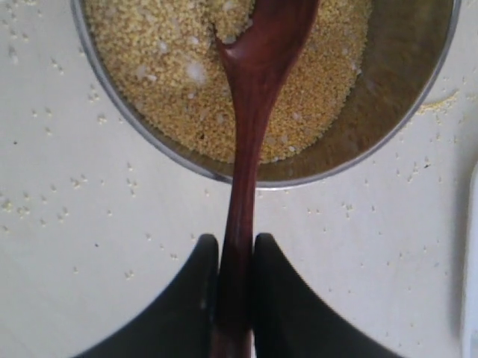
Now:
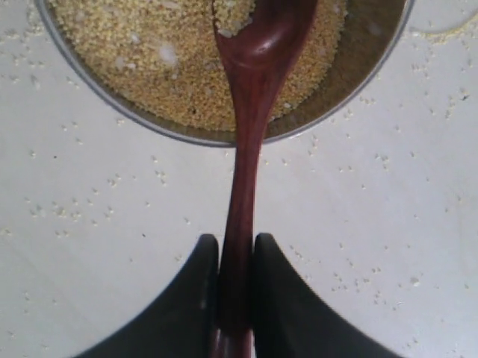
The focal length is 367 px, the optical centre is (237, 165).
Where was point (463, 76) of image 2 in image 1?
[429, 147]
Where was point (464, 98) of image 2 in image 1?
[426, 166]
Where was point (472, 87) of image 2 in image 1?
[434, 158]
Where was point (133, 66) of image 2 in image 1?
[153, 78]
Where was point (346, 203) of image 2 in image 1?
[307, 243]
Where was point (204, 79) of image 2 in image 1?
[218, 105]
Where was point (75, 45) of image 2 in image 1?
[98, 42]
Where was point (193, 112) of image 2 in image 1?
[201, 138]
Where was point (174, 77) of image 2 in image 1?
[190, 96]
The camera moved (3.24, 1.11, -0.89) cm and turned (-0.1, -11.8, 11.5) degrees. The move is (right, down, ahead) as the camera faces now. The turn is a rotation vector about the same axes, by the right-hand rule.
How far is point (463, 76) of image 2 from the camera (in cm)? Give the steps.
Same point in image 1: (429, 147)
Lens distortion: small
Corrected for the turn = (429, 147) rotated by (0.1, 11.8, -11.5) degrees = (529, 92)
Shift in x = 529 - 463 = 66 px
Pixels from centre = 529 - 237 = 292 px
Depth = (focal length * move right - pixels from centre * move ahead) / shift = (367 * 3.24 - 292 * (-0.89)) / 66 = (1189.08 - (-259.88)) / 66 = 1448.96 / 66 = 22.0 cm
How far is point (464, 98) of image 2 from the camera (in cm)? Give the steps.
Same point in image 1: (426, 166)
Lens distortion: small
Corrected for the turn = (426, 166) rotated by (0.1, 11.8, -11.5) degrees = (530, 114)
Shift in x = 530 - 464 = 66 px
Pixels from centre = 530 - 237 = 293 px
Depth = (focal length * move right - pixels from centre * move ahead) / shift = (367 * 3.24 - 293 * (-0.89)) / 66 = (1189.08 - (-260.77)) / 66 = 1449.85 / 66 = 22.0 cm
